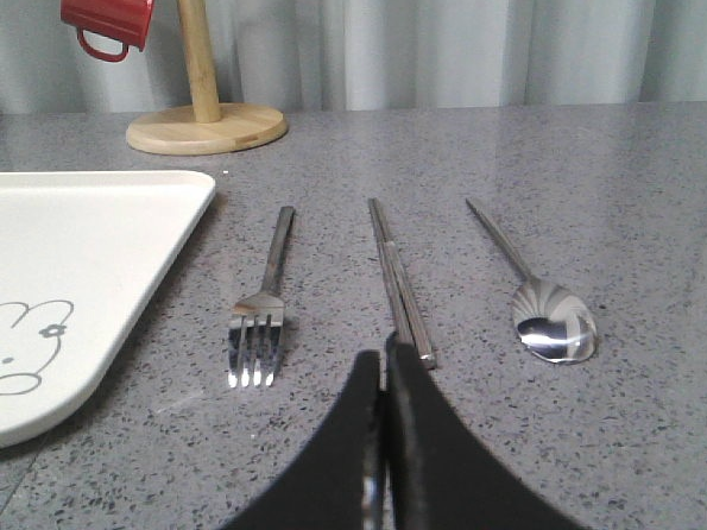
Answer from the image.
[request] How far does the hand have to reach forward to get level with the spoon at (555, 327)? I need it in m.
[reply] 0.13 metres
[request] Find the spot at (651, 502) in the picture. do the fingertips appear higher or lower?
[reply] Higher
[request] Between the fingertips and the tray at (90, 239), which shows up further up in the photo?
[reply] The tray at (90, 239)
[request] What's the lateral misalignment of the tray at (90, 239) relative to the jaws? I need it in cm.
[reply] Left 18 centimetres
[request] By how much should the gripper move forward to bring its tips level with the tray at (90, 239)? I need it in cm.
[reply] 24 centimetres
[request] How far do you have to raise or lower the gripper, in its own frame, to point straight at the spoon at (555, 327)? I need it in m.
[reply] Down 0.06 metres
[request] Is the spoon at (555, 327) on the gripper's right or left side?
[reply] Right
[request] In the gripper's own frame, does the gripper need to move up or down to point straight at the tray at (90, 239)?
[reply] Down
